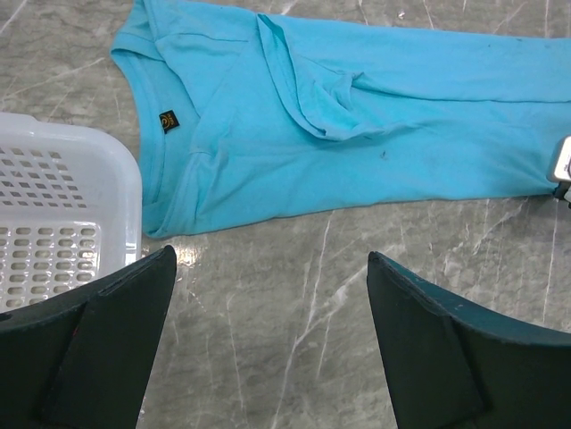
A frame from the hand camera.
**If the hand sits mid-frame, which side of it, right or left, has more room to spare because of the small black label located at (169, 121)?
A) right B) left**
A

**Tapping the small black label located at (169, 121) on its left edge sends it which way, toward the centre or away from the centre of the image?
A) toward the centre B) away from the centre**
A

